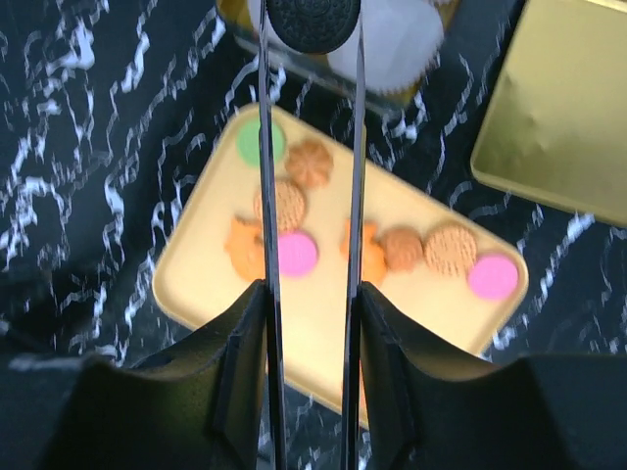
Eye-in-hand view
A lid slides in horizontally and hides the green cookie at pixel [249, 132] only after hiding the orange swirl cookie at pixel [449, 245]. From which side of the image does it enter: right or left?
Right
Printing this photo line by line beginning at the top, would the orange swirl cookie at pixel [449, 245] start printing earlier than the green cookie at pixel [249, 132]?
No
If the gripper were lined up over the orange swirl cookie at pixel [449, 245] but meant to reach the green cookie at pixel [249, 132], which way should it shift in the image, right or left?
Left
